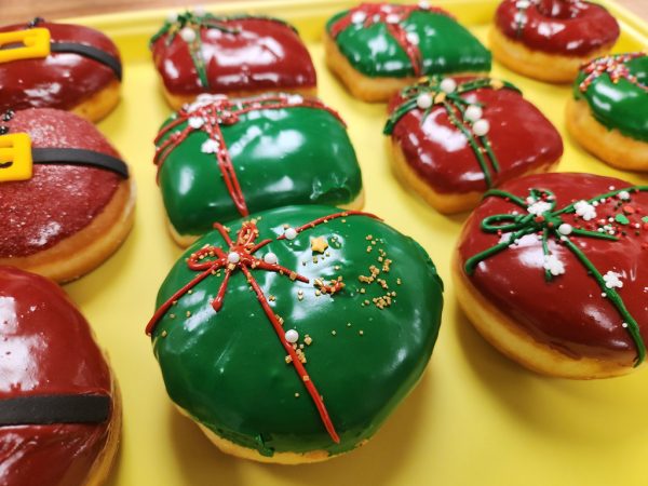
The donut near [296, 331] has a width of 90 mm.
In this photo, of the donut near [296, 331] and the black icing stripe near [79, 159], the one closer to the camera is the donut.
